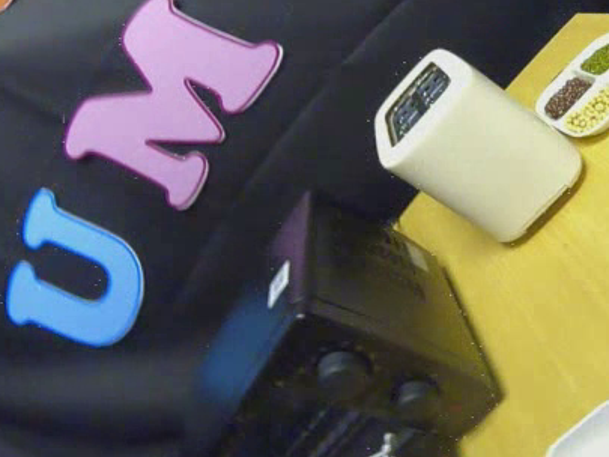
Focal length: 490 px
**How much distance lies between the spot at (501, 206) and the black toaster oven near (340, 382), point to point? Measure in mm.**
236 millimetres

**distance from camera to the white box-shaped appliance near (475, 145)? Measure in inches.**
15.4 inches

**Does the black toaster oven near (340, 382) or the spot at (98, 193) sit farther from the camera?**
the spot at (98, 193)

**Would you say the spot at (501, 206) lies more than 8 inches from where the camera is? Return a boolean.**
true

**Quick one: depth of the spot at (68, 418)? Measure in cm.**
104.4 centimetres

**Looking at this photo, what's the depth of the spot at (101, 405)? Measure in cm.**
103.8 centimetres

